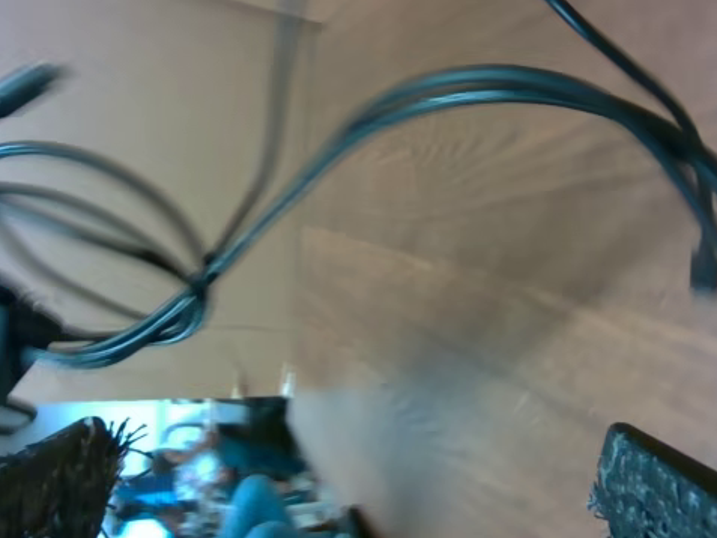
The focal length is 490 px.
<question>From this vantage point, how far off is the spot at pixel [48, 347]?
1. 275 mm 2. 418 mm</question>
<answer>1</answer>
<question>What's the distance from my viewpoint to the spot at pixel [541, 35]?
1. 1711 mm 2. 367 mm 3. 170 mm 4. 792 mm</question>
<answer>2</answer>
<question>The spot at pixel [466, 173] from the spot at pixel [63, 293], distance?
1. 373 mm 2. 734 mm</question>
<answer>2</answer>
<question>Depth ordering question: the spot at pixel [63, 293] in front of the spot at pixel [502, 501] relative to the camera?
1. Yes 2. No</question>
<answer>2</answer>
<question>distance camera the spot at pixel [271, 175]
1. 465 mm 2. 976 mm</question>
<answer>2</answer>
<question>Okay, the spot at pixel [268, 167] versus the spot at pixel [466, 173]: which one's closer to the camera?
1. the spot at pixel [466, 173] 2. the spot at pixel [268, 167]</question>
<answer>1</answer>
